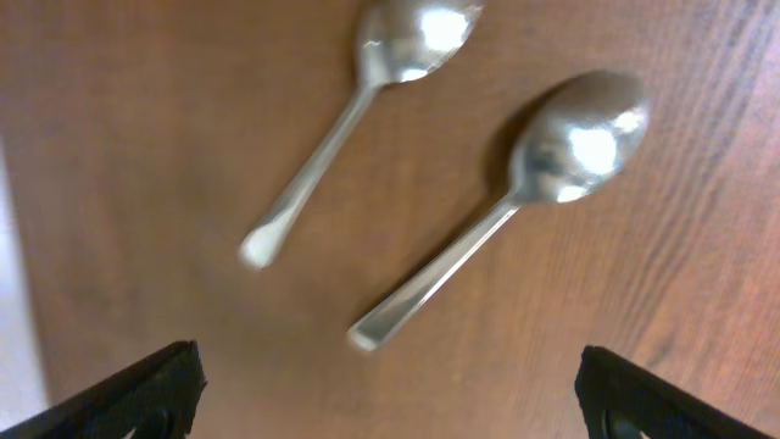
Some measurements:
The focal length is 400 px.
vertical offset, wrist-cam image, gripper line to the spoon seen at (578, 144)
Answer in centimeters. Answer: up: 3.0 cm
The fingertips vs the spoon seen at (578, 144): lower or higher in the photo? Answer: lower
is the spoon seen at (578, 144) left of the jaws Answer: nope
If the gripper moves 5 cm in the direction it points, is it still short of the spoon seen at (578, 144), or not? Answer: yep
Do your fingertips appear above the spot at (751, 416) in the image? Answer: yep
